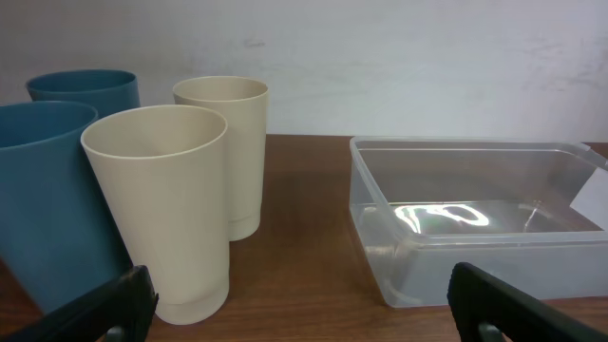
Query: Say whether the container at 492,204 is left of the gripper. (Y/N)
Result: N
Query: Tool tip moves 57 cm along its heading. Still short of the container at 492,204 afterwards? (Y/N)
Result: N
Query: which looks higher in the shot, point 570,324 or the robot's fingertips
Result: the robot's fingertips
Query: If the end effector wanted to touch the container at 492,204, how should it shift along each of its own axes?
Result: right 27.4 cm; down 16.8 cm; forward 31.0 cm
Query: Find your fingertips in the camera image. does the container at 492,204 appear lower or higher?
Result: higher
